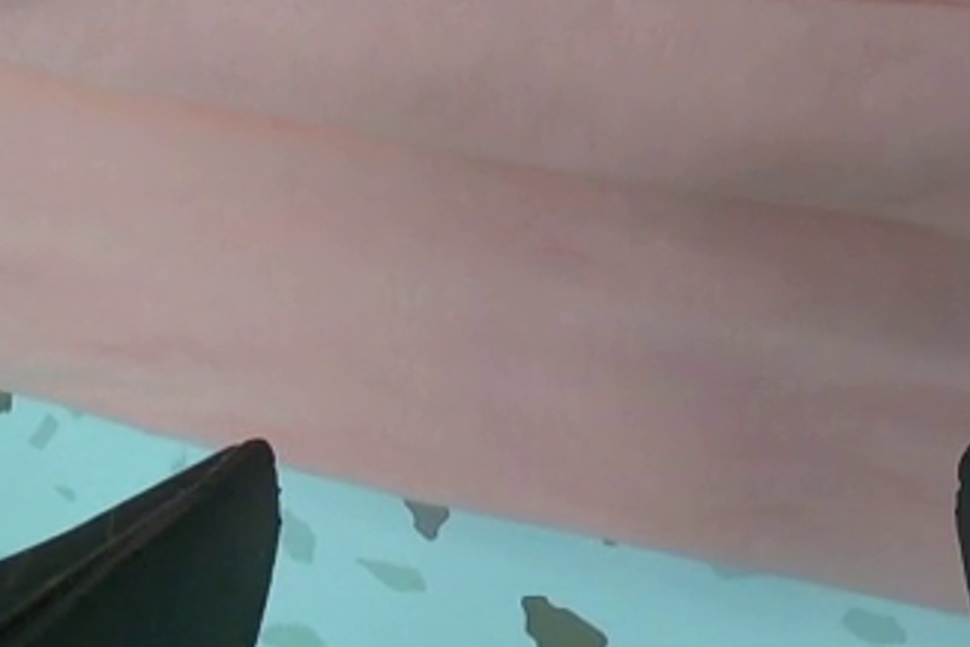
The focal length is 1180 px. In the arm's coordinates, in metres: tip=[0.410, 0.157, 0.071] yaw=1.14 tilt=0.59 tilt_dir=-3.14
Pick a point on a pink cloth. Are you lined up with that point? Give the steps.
Pink cloth: at (645, 67)
Spot straight below the gripper: (709, 322)
Gap right in the picture ≈ -0.011 m
Gap up in the picture ≈ 0.043 m
Picture right, in the arm's axes = (cos(yaw), sin(yaw)) = (cos(1.14), sin(1.14)) = (0.418, 0.909)
Picture up, in the arm's axes = (-sin(yaw), cos(yaw)) = (-0.909, 0.418)
Move = gap right × picture right + gap up × picture up = -0.011 × (0.418, 0.909) + 0.043 × (-0.909, 0.418) = (-0.044, 0.008) m
Goal = tip + move = (0.410, 0.157) + (-0.044, 0.008) = (0.366, 0.165) m
Length of the move = √((-0.044)² + 0.008²) = 0.045 m
Lined up (within 0.02 m)? 0.045 ≥ 0.02, so no
